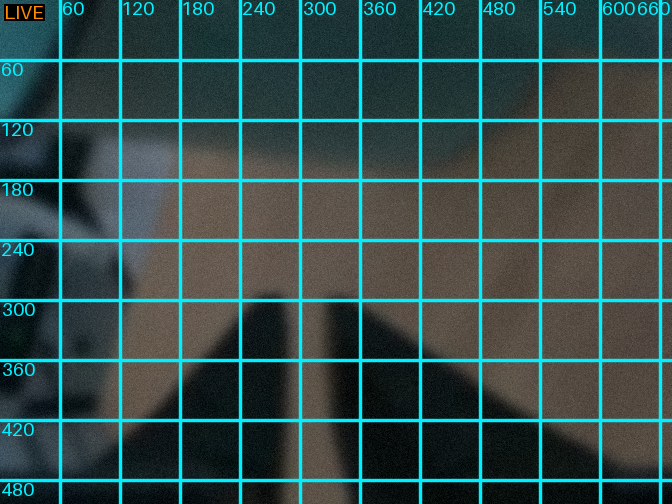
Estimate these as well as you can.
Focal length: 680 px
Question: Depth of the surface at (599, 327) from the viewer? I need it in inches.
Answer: Roughly 5.1 in.

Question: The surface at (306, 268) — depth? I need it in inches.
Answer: 7.4 in or so.

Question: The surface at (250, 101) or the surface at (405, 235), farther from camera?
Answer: The surface at (405, 235).

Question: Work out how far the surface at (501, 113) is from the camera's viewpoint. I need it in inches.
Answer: Looks like 5.6 in.

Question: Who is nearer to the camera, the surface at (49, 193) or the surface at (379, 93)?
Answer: The surface at (379, 93) is closer.

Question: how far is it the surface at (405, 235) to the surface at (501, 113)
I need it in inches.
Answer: Roughly 1.4 in.

